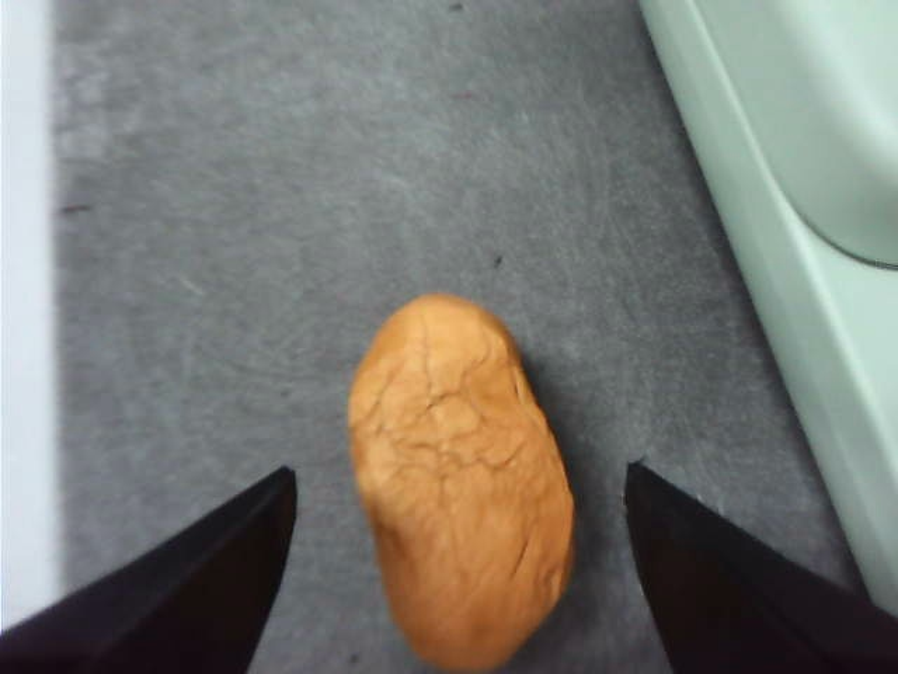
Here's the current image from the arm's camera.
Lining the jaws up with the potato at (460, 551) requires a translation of 0.1 cm to the left and 2.2 cm down.
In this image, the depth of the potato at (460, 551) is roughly 13.9 cm.
